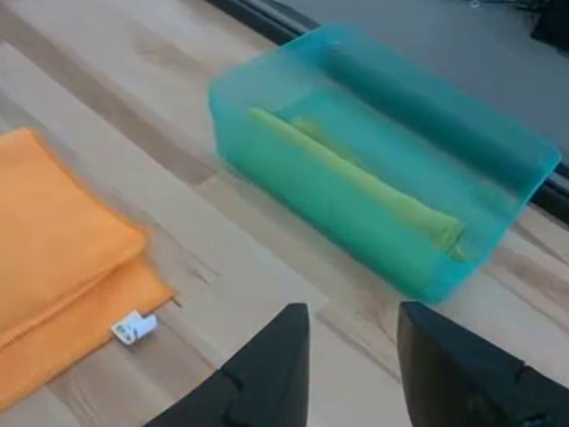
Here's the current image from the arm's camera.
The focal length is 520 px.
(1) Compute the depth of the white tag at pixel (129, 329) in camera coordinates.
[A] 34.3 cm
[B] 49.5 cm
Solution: A
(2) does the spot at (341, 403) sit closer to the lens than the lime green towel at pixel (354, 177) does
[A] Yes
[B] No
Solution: A
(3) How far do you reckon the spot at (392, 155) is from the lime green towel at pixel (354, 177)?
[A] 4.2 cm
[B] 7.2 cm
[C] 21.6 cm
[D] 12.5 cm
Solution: D
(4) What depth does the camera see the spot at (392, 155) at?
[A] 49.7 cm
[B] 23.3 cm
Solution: A
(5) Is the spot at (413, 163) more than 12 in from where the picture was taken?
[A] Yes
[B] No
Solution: A
